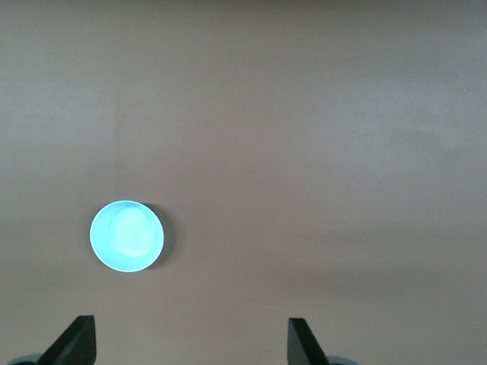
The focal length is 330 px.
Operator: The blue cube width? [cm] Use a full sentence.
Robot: I don't see any blue cube in this image.
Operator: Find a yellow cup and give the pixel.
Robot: I can't answer that: there isn't a yellow cup in the photo.
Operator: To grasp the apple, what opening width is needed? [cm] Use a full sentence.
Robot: No apple in view, so I can't say.
Operator: How wide is the blue bowl, so I know how far to open the claw? [cm] Use a full sentence.
Robot: To fit around the blue bowl, the fingers should spread 12 centimeters.
